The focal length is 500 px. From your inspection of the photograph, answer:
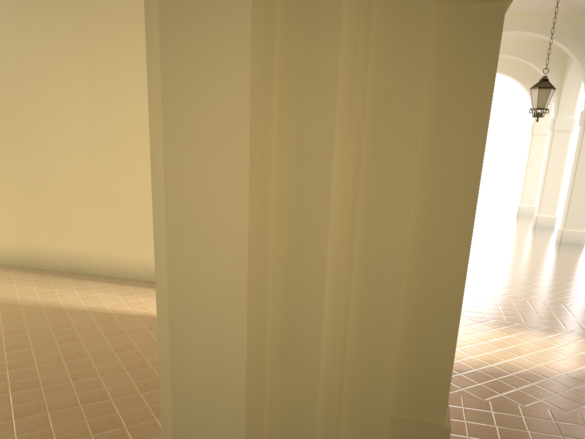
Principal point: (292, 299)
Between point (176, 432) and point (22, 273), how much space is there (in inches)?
355

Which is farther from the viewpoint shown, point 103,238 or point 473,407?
point 103,238

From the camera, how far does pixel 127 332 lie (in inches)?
277

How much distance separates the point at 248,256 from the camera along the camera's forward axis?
197 cm

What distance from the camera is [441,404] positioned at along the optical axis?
4.16 metres

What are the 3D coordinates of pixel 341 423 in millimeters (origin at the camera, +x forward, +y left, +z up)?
(3312, -327, -820)

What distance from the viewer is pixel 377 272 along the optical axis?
2978mm

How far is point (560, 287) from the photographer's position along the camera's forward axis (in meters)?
10.6

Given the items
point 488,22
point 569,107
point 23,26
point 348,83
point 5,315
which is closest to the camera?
point 348,83

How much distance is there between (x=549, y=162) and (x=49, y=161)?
56.6 ft

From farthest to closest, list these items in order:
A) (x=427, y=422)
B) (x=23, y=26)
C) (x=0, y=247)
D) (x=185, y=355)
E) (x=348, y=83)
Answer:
(x=0, y=247) → (x=23, y=26) → (x=427, y=422) → (x=348, y=83) → (x=185, y=355)

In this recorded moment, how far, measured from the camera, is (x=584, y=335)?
25.4ft

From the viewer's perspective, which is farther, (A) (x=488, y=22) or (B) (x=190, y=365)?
(A) (x=488, y=22)

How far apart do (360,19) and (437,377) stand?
2.74 m

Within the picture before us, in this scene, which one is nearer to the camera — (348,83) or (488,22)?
(348,83)

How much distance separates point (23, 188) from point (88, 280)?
2.29 metres

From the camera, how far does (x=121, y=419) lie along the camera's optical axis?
4858 mm

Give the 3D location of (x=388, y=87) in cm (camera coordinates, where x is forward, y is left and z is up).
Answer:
(269, -51, 114)

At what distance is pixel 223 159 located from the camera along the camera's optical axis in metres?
1.88

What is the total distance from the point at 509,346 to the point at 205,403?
6.06 metres

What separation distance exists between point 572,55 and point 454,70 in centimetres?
1445

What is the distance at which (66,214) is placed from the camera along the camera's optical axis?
31.9ft

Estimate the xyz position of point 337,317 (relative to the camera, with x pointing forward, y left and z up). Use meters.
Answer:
(2.80, -0.25, -0.10)
